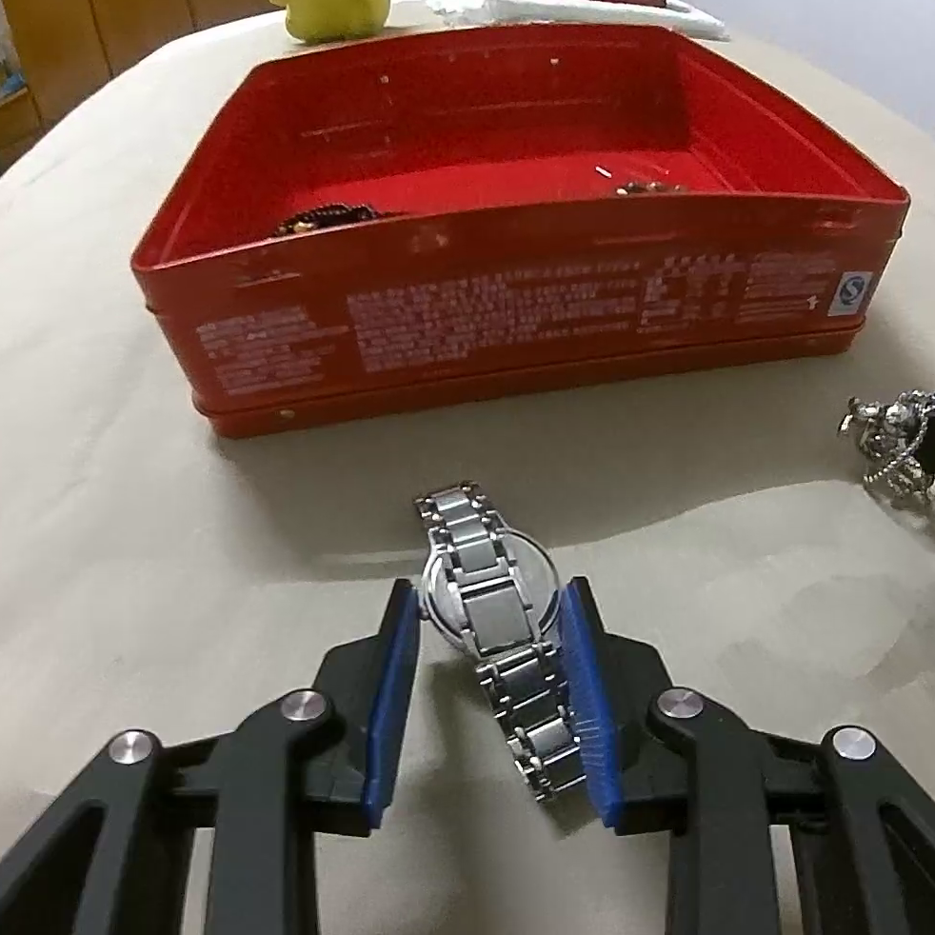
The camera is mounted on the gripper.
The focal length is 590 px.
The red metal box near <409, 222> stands 6 cm high.
